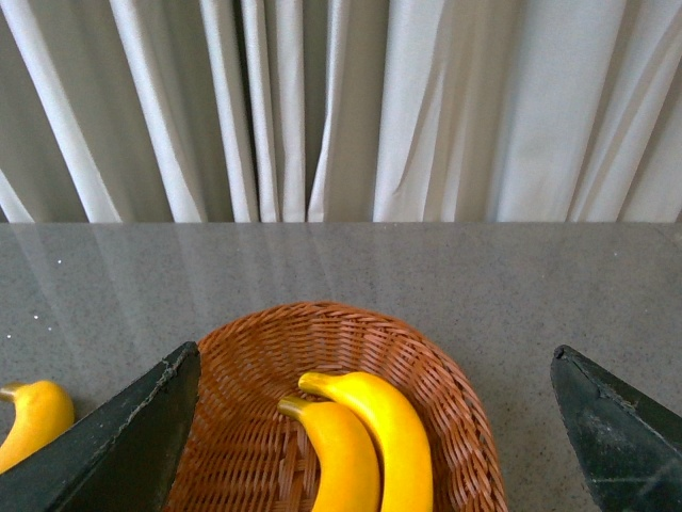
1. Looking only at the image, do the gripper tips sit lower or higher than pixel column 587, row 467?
higher
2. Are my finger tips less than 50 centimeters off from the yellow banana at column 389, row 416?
yep
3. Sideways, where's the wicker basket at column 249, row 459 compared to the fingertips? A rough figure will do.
left: 3 inches
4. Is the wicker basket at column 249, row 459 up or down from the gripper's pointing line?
down
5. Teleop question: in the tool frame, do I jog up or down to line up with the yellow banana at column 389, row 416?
down
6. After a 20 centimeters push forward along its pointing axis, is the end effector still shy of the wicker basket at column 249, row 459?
nope
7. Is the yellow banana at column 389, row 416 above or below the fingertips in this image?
below
